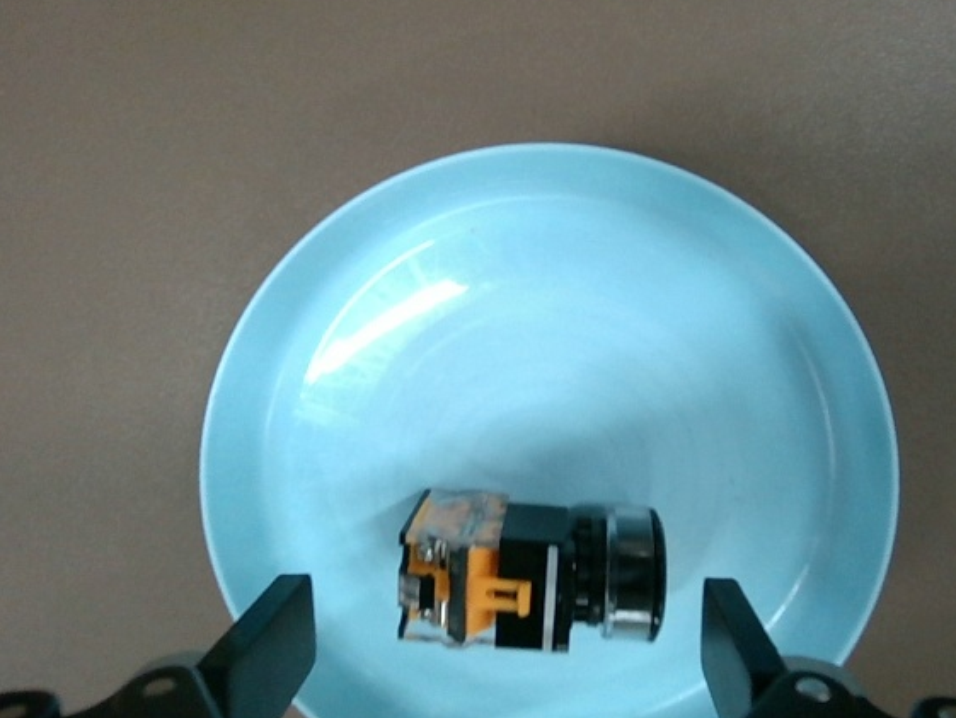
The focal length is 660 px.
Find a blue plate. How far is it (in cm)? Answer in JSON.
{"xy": [512, 254], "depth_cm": 17.9}
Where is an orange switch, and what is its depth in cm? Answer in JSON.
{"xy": [530, 573], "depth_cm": 16.1}
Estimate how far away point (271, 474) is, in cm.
18.7
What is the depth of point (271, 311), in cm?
17.2
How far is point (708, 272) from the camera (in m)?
0.175
